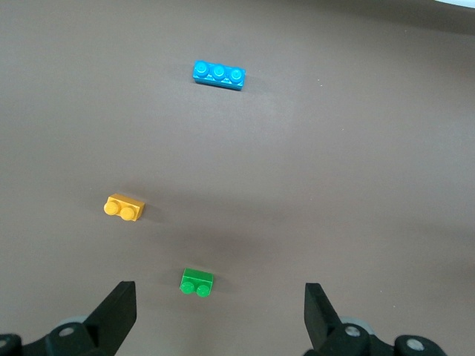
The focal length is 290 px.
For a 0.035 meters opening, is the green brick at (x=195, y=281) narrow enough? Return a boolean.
False

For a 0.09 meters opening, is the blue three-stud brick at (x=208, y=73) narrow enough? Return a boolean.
True

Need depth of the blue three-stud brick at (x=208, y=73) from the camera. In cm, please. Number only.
52.8

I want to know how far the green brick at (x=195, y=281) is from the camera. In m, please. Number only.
0.585

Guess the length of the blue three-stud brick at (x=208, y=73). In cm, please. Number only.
9.3

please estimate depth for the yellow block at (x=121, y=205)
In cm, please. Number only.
55.1

